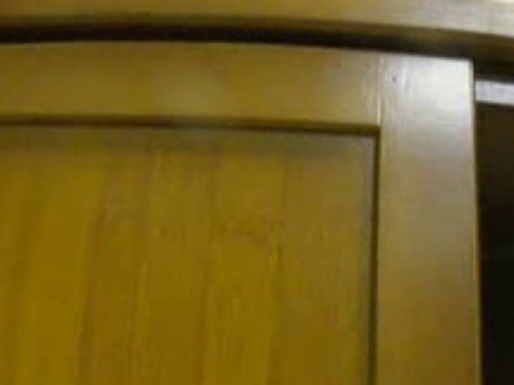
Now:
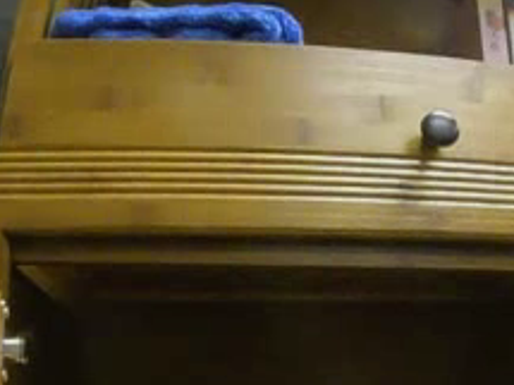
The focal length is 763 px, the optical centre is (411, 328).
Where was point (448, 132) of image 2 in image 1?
out of view
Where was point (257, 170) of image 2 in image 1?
out of view
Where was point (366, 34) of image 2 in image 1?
out of view
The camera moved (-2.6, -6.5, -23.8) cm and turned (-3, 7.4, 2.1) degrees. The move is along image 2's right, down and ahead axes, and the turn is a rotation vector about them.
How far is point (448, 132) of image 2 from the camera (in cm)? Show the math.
Match in image 1: out of view, so can't triangulate
Depth ≈ 49.6 cm
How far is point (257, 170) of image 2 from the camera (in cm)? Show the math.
Match in image 1: out of view, so can't triangulate
Depth ≈ 47.0 cm
